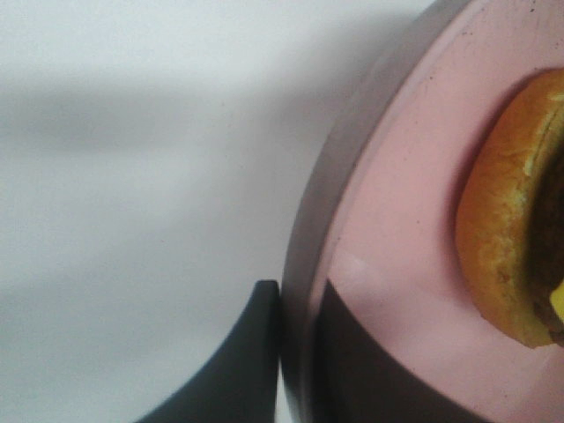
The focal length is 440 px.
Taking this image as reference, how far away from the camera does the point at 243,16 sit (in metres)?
0.178

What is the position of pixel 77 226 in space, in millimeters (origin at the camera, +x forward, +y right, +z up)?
(173, -80, -12)

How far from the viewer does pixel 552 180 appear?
131 millimetres

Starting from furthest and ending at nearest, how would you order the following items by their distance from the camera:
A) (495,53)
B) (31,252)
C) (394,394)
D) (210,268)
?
1. (210,268)
2. (31,252)
3. (495,53)
4. (394,394)

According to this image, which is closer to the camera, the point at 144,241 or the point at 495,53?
the point at 495,53

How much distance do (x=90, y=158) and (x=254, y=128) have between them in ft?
0.223

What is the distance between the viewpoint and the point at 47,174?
16.2cm

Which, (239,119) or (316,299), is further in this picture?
(239,119)

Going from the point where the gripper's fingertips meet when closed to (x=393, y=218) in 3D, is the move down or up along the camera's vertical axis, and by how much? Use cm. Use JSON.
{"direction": "up", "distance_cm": 2.4}

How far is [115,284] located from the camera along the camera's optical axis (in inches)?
7.41

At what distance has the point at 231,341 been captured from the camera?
0.084m

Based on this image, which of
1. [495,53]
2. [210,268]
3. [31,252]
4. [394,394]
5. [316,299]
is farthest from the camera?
[210,268]

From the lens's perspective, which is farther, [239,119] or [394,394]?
[239,119]

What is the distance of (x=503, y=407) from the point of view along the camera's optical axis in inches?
6.33

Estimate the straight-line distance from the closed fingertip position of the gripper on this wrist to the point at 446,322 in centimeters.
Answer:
6.2

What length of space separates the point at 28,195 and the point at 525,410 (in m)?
0.198

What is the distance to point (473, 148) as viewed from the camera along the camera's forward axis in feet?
0.456

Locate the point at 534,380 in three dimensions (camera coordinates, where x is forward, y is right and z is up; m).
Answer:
(0.165, 0.093, -0.069)

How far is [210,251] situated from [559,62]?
0.153 meters

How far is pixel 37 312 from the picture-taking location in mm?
176

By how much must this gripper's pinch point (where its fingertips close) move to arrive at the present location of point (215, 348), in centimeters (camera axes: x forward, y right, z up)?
(10.7, -3.5, -4.7)

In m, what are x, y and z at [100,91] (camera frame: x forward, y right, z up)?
(0.162, -0.066, 0.038)

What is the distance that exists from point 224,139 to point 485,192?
105 mm

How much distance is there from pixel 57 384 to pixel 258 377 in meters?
0.156

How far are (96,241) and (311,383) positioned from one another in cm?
13.4

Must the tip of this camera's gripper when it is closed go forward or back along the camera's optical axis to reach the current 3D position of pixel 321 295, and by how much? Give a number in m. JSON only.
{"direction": "back", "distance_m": 0.030}

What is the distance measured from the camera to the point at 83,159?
16.6 cm
